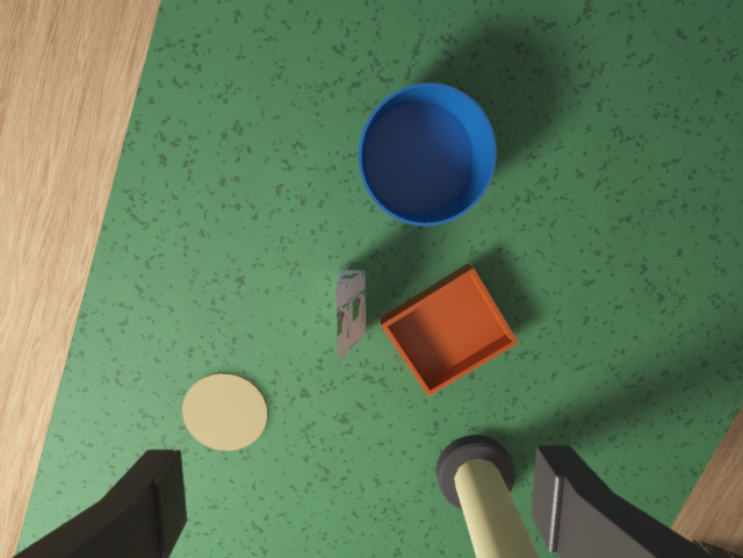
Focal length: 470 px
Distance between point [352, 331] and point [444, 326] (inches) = 4.3 inches
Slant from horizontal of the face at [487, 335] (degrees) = 0 degrees
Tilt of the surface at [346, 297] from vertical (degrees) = 17 degrees
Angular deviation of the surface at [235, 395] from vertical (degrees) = 90 degrees
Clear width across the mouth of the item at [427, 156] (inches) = 4.6 inches
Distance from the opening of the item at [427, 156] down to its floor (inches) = 2.4 inches
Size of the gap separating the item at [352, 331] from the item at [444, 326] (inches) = 0.6 inches
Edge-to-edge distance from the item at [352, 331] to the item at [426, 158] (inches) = 2.8 inches
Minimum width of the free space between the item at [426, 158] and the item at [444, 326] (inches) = 2.4 inches
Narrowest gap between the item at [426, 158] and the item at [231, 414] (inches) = 9.7 inches
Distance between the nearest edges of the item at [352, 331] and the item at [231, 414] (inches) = 4.5 inches
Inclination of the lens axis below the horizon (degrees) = 77 degrees
